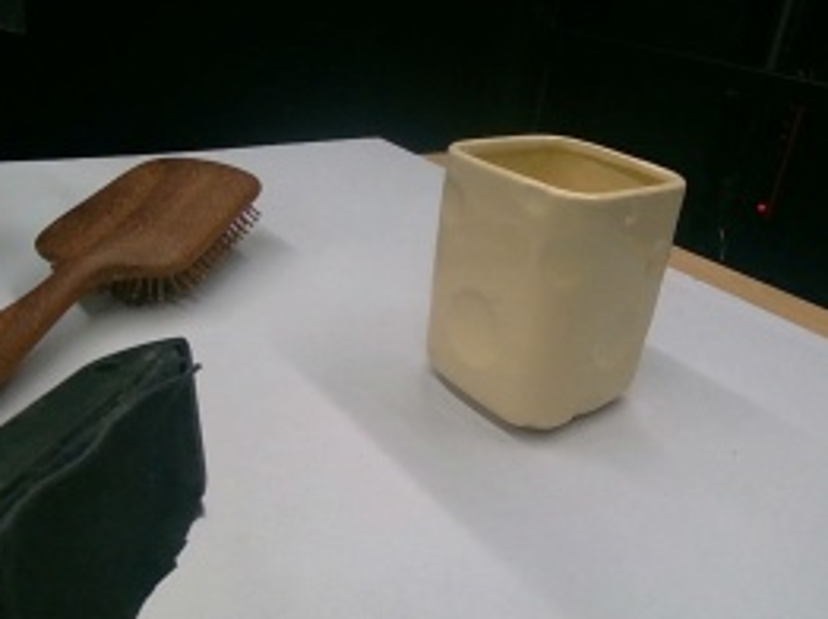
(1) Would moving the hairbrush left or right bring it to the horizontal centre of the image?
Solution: right
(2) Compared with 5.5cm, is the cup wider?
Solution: yes
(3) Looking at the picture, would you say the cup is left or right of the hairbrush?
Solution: right
